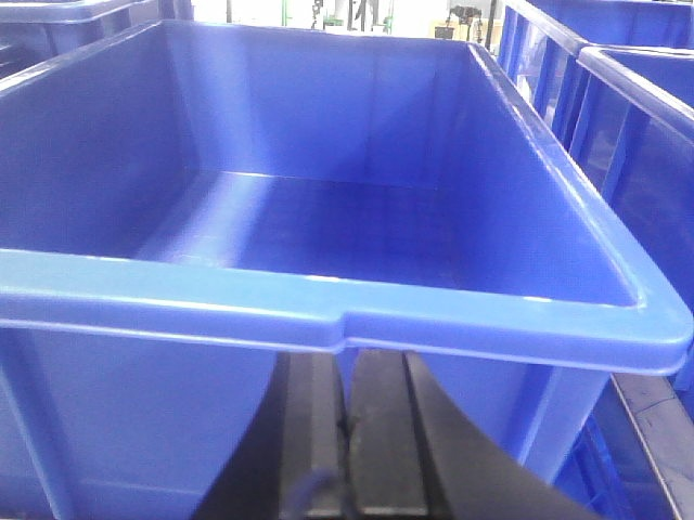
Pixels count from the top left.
pixel (553, 230) depth (cm): 27.2
pixel (536, 321) depth (cm): 17.2
pixel (603, 96) camera distance (cm): 52.9
